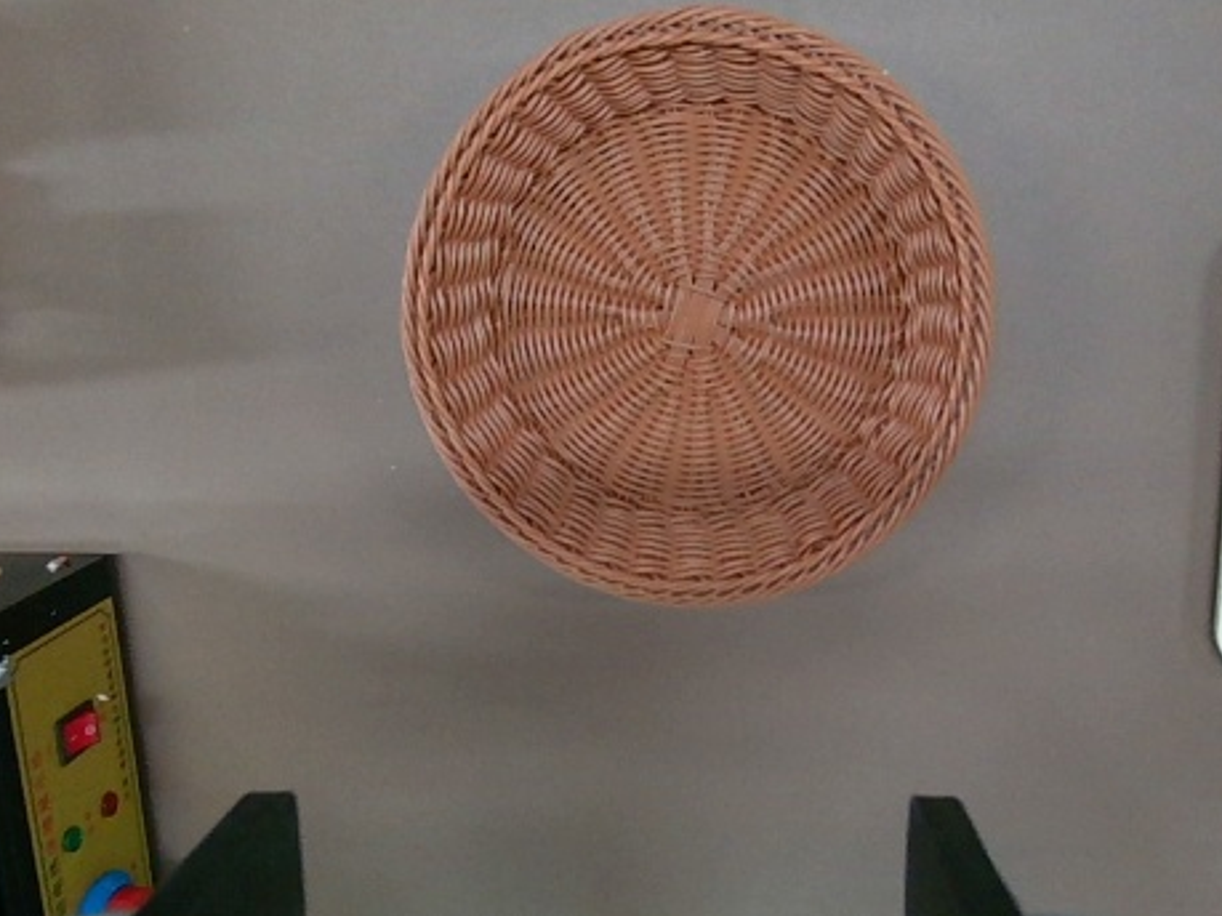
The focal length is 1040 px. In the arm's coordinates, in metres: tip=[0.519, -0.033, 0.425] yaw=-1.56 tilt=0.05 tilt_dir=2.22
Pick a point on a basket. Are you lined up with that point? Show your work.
Basket: at (696, 278)
Spot straight below the gripper: (694, 427)
Error right in the picture ≈ 0.002 m
Error up in the picture ≈ 0.081 m
Picture right, in the arm's axes = (cos(yaw), sin(yaw)) = (cos(-1.56), sin(-1.56)) = (0.011, -1.000)
Picture up, in the arm's axes = (-sin(yaw), cos(yaw)) = (1.000, 0.011)
Move = error right · picture right + error up · picture up = 0.002 · (0.011, -1.000) + 0.081 · (1.000, 0.011) = (0.081, -0.001) m
Target = tip + move = (0.519, -0.033) + (0.081, -0.001) = (0.600, -0.034) m
Length of the move = √(0.081² + (-0.001)²) = 0.081 m
Lined up (within 0.02 m)? 0.081 ≥ 0.02, so no
